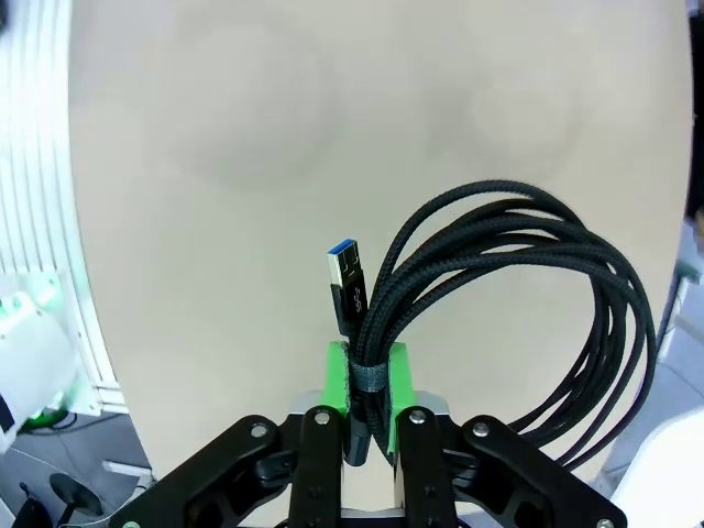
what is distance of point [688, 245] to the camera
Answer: 135.9 cm
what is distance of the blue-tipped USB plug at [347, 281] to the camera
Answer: 12.6 cm
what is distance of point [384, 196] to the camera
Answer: 29.6 cm
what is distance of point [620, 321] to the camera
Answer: 13.7 cm
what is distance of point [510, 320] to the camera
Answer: 34.2 cm
